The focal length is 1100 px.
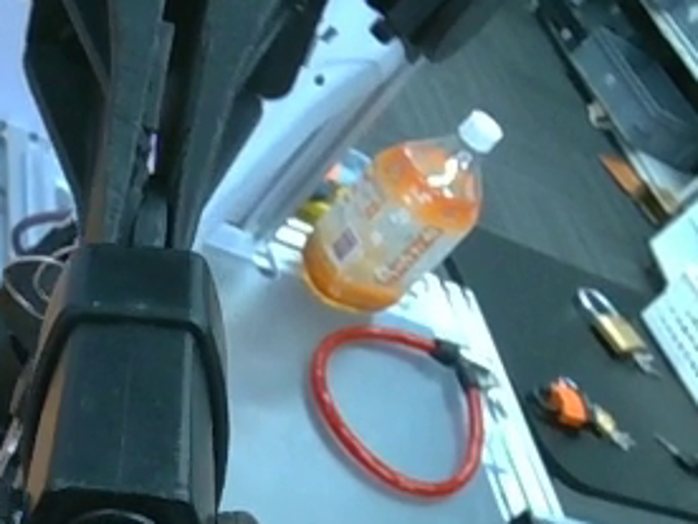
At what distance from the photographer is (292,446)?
0.84 meters

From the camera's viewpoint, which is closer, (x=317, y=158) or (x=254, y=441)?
(x=254, y=441)

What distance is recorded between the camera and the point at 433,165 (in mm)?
955

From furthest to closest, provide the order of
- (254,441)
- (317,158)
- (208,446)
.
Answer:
1. (317,158)
2. (254,441)
3. (208,446)

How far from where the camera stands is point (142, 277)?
14.4cm

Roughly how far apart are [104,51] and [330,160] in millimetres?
762

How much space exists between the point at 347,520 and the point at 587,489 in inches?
14.42

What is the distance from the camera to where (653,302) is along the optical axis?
61.70 inches

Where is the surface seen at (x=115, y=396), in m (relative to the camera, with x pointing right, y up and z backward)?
(-0.028, -0.016, -0.128)

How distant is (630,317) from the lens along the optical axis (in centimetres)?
149.0

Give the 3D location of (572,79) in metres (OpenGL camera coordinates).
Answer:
(0.964, 0.801, -5.337)

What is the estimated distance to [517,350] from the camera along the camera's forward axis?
1.21 meters

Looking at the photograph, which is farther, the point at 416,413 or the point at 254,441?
the point at 416,413

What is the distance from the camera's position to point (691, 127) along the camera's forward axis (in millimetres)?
4916

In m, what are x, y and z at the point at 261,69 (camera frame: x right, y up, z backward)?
(-0.020, 0.041, -0.245)

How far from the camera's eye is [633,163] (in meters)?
4.79

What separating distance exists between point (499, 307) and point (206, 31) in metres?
1.09

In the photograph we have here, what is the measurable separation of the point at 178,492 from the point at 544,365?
113.7 cm

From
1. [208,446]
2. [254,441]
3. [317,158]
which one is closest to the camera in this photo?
[208,446]

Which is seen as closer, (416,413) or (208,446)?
(208,446)

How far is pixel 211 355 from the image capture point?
141 millimetres

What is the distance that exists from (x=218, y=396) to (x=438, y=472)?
32.14 inches
